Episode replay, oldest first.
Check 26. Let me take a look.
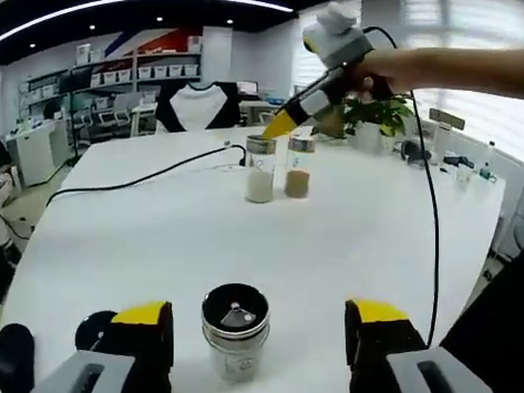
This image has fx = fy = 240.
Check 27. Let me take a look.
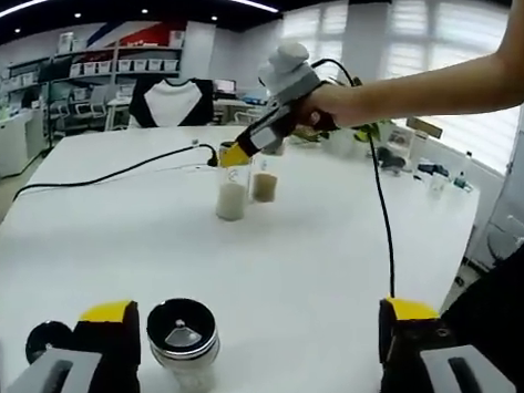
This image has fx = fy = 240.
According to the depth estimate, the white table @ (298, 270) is 30.2 centimeters from the camera.
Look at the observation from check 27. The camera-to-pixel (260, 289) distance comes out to 26.3 centimeters.
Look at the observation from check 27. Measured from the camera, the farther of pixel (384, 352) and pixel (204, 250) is pixel (204, 250).
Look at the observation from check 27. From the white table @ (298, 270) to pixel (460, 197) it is 105.0 centimeters.
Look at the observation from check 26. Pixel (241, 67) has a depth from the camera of 496.6 centimeters.
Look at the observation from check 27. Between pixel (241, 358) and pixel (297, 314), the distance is 8.6 centimeters.
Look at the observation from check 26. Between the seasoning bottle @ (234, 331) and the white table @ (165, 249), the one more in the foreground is the seasoning bottle.
